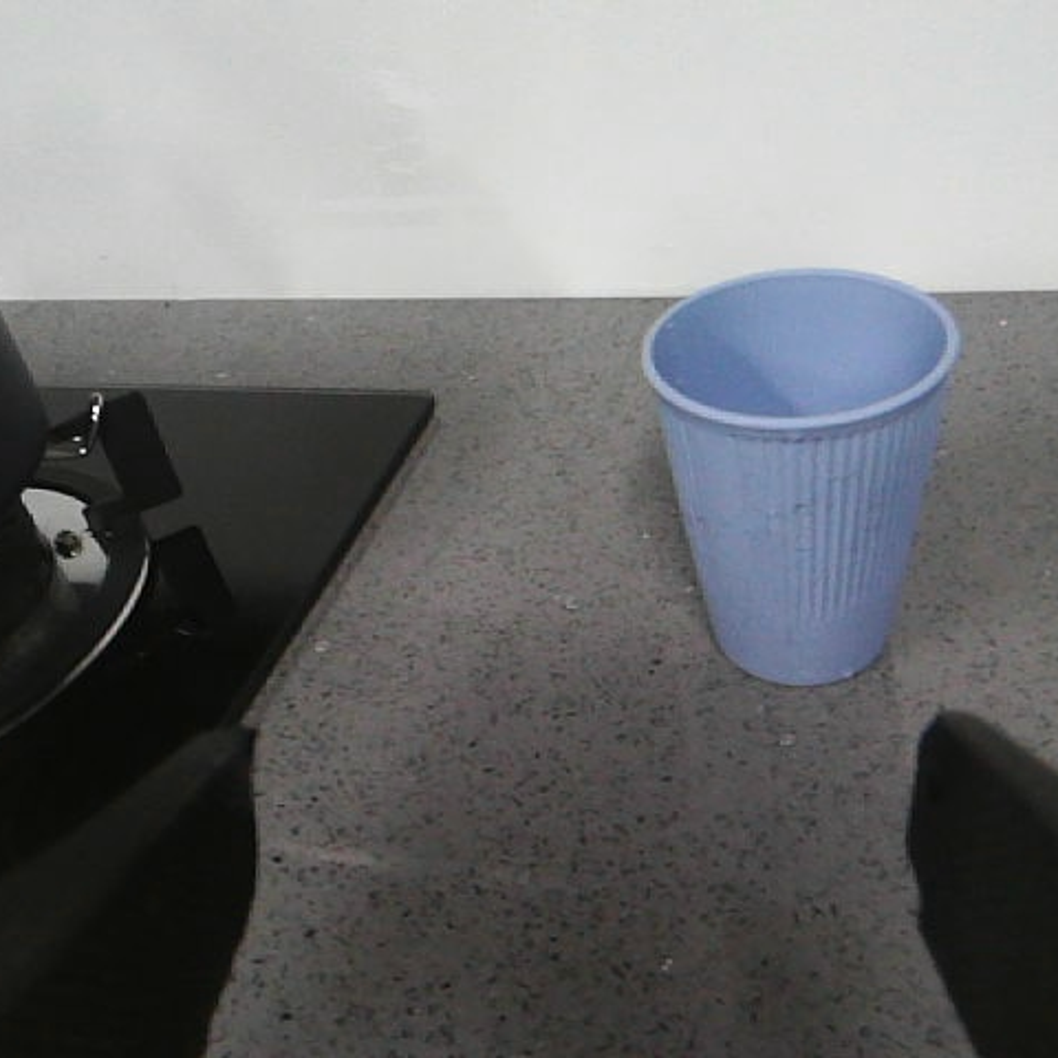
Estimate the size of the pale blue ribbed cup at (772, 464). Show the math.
Real span ≈ 12.0 cm
Edges: (727, 654), (820, 270)
Apparent span = √((820 − 727)² + (654 − 270)²) = 395 px
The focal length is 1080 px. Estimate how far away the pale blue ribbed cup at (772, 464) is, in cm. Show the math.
Distance from the camera = focal length × real span / apparent span = 1080 × 12.0 / 395 = 32.8 cm
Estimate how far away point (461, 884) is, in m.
0.297
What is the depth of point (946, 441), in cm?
42.9
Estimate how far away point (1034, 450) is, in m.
0.417
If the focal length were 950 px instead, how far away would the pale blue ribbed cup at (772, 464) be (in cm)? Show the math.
Distance from the camera = focal length × real span / apparent span = 950 × 12.0 / 395 = 28.9 cm
